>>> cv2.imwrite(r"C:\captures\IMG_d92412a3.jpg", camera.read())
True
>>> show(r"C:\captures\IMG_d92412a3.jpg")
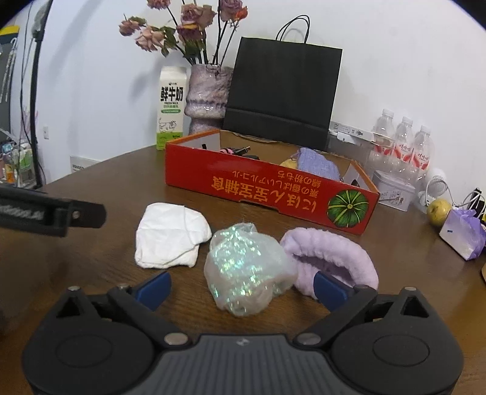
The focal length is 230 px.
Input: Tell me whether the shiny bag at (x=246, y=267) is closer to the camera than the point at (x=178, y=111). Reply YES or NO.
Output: YES.
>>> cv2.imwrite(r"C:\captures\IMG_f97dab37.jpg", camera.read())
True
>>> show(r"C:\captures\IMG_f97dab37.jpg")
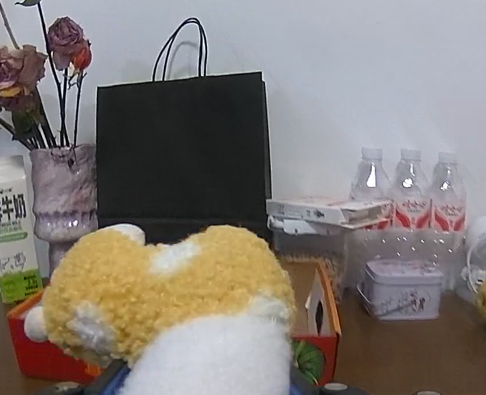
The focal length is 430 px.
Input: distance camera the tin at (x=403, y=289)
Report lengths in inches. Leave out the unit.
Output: 21.0
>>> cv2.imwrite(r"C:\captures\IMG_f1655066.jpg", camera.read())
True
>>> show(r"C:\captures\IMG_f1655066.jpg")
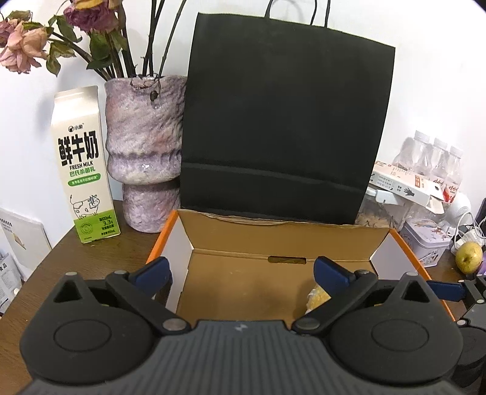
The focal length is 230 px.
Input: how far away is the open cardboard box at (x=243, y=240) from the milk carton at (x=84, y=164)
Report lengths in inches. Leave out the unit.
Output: 9.8
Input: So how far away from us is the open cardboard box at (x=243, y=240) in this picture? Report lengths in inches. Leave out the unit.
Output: 12.2
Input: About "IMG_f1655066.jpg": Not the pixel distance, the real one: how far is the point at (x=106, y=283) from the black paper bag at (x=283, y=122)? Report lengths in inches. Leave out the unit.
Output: 9.5
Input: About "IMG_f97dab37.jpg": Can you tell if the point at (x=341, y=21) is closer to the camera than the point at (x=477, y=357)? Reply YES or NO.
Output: NO.
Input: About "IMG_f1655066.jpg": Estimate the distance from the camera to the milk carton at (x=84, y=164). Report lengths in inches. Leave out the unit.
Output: 9.9
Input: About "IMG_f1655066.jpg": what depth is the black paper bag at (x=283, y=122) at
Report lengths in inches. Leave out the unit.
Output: 10.0
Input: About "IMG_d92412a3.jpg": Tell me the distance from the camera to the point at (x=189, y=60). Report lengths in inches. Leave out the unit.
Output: 18.7
